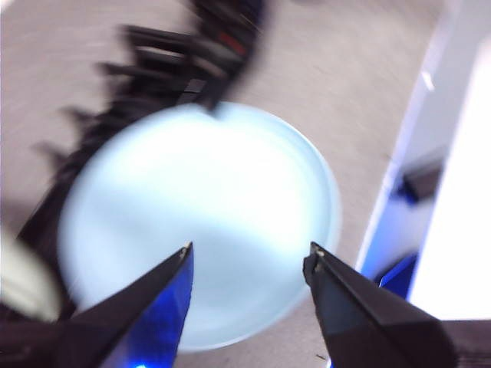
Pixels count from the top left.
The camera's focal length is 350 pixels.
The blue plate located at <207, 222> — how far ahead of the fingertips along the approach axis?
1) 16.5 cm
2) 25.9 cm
1
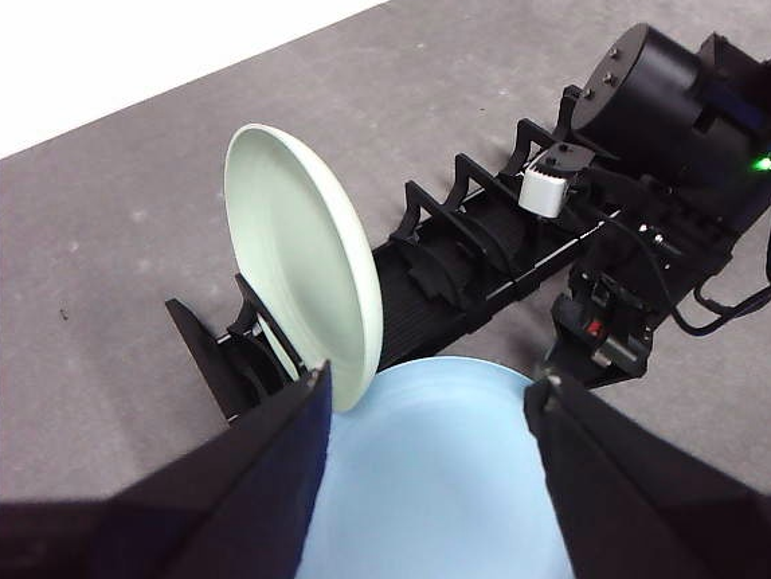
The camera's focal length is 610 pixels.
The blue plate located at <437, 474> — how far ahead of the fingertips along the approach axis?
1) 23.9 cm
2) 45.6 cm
1
